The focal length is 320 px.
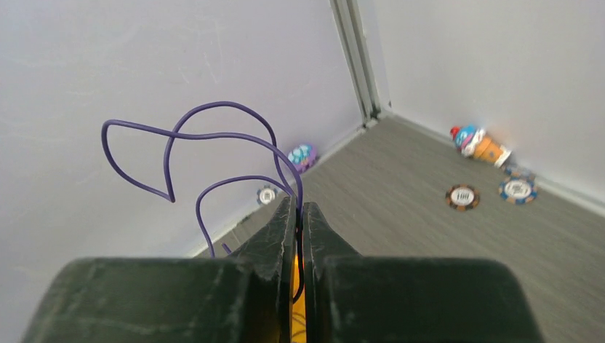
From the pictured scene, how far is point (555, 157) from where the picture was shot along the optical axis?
14.28 inches

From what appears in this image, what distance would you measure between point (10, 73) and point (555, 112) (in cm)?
59.4

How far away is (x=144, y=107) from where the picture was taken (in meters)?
0.43

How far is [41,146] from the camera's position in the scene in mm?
388

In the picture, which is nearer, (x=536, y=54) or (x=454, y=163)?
(x=536, y=54)

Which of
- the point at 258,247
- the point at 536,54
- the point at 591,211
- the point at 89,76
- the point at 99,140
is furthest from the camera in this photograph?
the point at 99,140

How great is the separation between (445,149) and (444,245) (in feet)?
0.54

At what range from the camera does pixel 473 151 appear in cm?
42.5

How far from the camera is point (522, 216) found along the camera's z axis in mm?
360

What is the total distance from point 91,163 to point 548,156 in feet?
1.91

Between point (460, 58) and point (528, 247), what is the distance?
23.8 cm

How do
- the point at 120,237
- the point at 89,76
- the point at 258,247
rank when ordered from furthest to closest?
the point at 120,237 → the point at 89,76 → the point at 258,247

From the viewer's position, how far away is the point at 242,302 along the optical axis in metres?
0.04

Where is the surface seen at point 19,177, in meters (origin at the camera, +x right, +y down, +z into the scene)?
(-0.353, 0.007, 0.392)

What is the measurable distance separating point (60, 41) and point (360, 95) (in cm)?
45.8

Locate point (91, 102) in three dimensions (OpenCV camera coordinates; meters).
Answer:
(-0.265, -0.087, 0.393)

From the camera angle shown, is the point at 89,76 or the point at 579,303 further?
the point at 89,76

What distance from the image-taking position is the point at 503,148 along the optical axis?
16.33 inches

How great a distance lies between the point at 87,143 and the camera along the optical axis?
412mm

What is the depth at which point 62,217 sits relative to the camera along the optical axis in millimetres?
440

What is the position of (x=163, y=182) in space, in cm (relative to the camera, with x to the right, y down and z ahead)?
(-21.6, 1.7, 49.2)

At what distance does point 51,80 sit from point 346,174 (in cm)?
40.4
